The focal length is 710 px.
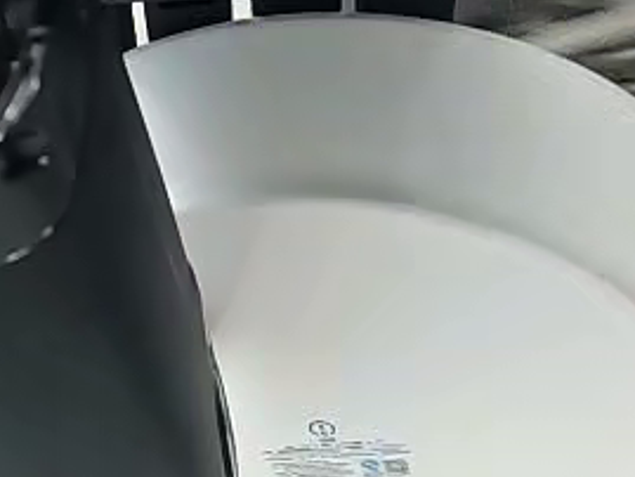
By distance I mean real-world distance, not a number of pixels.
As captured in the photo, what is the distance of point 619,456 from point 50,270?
0.152 metres

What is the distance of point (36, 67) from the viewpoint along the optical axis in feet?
0.190

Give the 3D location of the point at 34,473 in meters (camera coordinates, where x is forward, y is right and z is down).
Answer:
(0.079, -0.032, 0.027)

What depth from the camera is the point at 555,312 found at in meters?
0.161

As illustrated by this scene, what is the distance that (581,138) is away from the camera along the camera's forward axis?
0.146 meters

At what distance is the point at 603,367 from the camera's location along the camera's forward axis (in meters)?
0.167

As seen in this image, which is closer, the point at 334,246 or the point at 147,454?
the point at 147,454

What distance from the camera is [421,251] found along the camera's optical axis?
0.488 feet

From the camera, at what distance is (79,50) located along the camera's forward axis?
0.063 m

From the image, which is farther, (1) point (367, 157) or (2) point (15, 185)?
(1) point (367, 157)

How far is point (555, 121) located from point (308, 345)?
6.8 cm

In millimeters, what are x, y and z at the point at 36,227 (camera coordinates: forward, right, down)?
(60, -25, -1)

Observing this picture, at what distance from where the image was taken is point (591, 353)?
16.6 centimetres

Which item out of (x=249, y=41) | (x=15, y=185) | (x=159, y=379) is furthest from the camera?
(x=249, y=41)

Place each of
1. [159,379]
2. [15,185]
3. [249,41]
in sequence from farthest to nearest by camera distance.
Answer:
[249,41]
[159,379]
[15,185]

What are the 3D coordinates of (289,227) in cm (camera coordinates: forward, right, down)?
(14.3, -0.6, -0.2)

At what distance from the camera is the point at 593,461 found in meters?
0.180

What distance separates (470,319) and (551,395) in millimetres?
28

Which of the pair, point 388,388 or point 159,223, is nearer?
point 159,223

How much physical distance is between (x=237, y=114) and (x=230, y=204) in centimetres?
1.8

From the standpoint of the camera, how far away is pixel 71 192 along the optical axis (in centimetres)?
6.2

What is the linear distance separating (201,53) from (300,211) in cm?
3.6

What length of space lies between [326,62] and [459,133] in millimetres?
29
